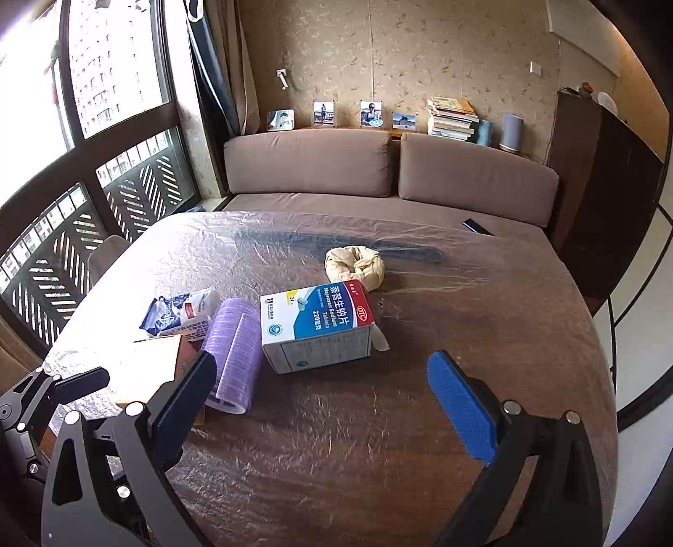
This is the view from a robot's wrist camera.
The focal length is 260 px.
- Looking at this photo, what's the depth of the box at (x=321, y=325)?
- about 17 centimeters
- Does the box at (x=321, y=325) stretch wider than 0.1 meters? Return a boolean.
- false
